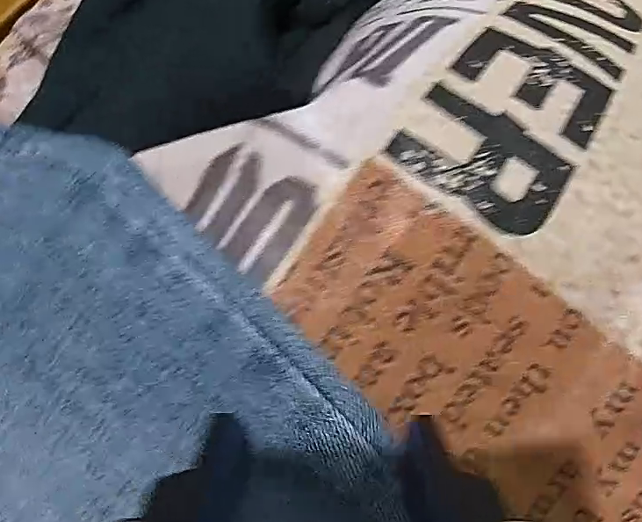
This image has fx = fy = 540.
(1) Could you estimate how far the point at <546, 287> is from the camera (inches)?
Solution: 4.6 inches
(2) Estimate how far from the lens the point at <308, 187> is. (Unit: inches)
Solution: 4.9 inches
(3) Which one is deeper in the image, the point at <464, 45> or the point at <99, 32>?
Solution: The point at <99, 32>
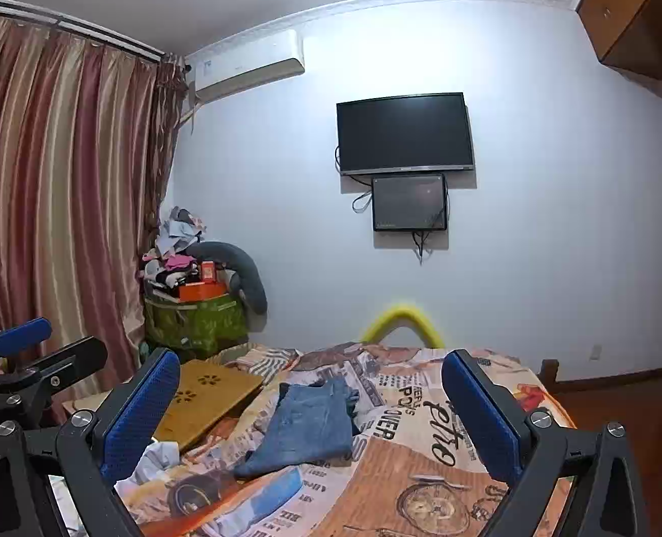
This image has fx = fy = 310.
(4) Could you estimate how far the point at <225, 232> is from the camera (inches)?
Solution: 81.3 inches
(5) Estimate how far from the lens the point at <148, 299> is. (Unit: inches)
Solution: 69.9 inches
